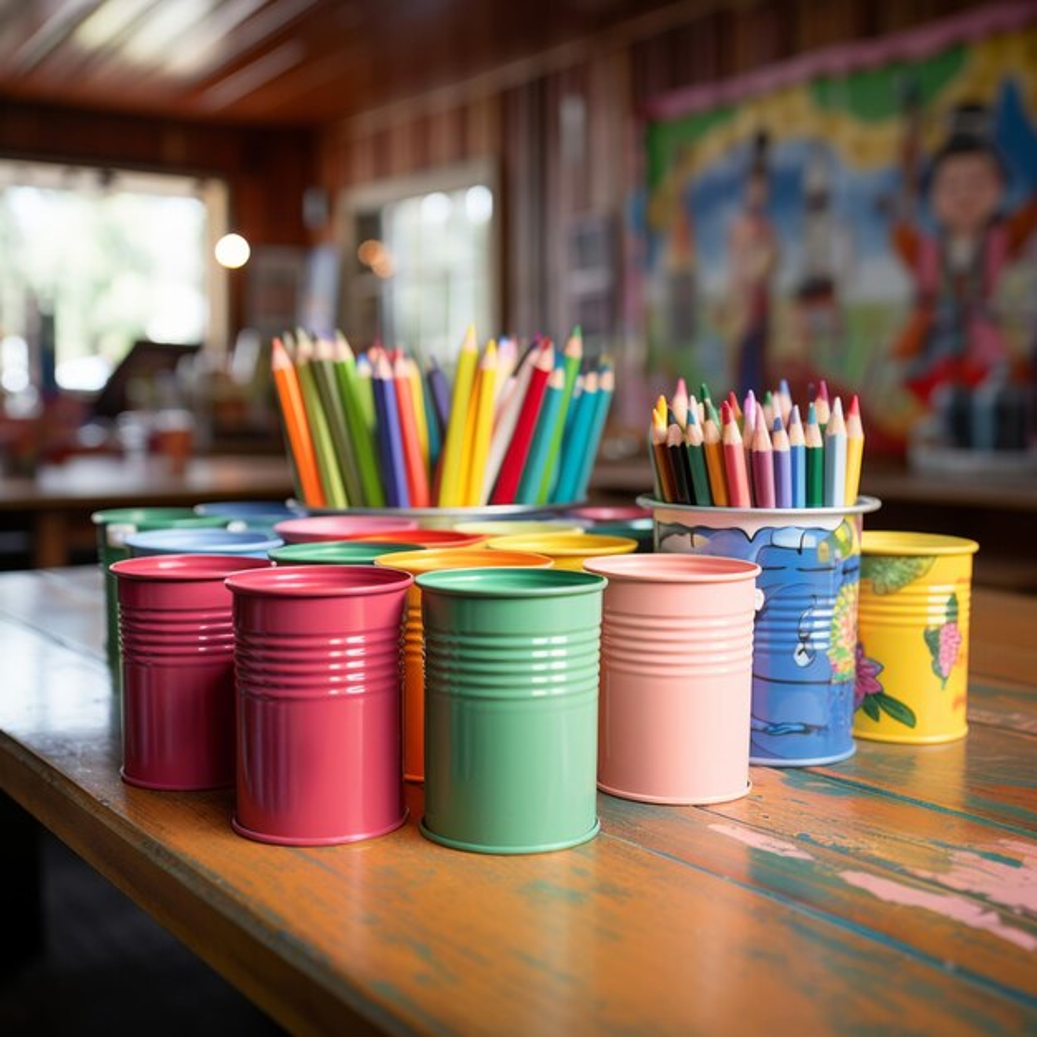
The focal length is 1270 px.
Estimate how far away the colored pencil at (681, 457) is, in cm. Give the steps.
Edges: (670, 411), (682, 504)
Physical size across the line of sight ≈ 6.3 cm
Size in the image = √((682 - 670)² + (504 - 411)²) = 94 px
Depth = focal length × physical size / size in the image = 1270 × 6.3 / 94 = 85.1 cm
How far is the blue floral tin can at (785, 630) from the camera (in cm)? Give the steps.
Edges: (758, 508), (758, 764)
Physical size across the line of sight ≈ 16.7 cm
Size in the image = 764 - 508 = 256 px
Depth = focal length × physical size / size in the image = 1270 × 16.7 / 256 = 82.8 cm
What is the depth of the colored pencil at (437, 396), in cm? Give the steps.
Edges: (432, 360), (443, 442)
Physical size across the line of sight ≈ 7.5 cm
Size in the image = √((443 - 432)² + (442 - 360)²) = 83 px
Depth = focal length × physical size / size in the image = 1270 × 7.5 / 83 = 114.8 cm
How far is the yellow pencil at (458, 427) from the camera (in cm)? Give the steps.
Edges: (473, 325), (447, 507)
Physical size across the line of sight ≈ 16.4 cm
Size in the image = √((473 - 447)² + (507 - 325)²) = 184 px
Depth = focal length × physical size / size in the image = 1270 × 16.4 / 184 = 113.2 cm
